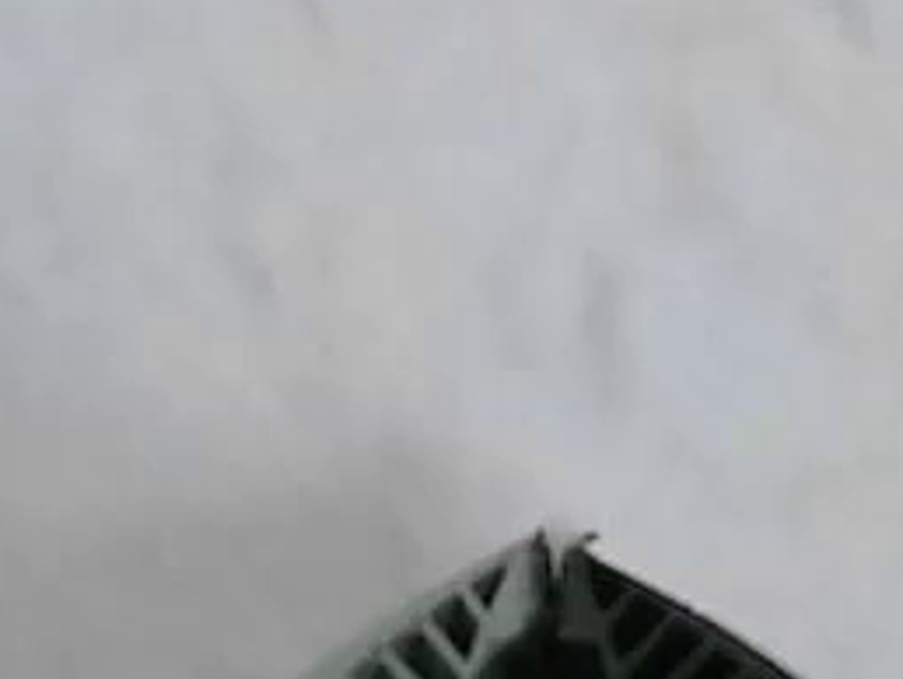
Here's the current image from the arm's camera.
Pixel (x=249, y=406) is 0 millimetres above the table.
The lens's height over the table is 140 millimetres.
